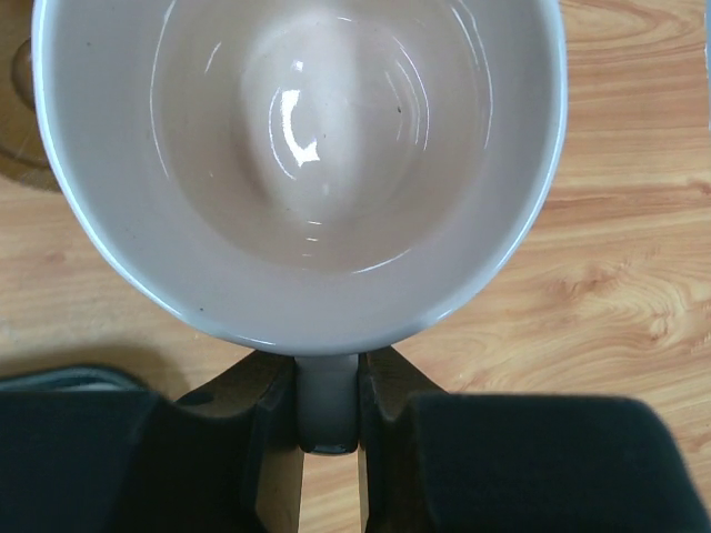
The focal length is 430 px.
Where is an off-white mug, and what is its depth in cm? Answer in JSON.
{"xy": [309, 174], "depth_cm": 12.3}
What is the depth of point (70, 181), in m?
0.070
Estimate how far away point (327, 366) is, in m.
0.097
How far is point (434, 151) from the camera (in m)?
0.110
